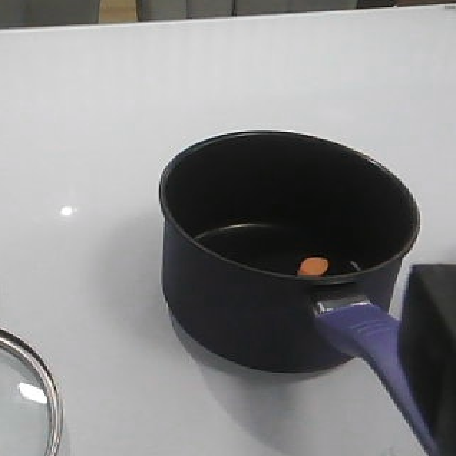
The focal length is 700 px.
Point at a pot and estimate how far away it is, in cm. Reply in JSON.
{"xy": [288, 244], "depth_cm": 55.2}
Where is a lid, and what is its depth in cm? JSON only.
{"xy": [19, 422], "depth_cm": 40.5}
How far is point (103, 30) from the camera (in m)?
0.922
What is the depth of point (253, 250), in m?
0.543
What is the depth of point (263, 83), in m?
0.815
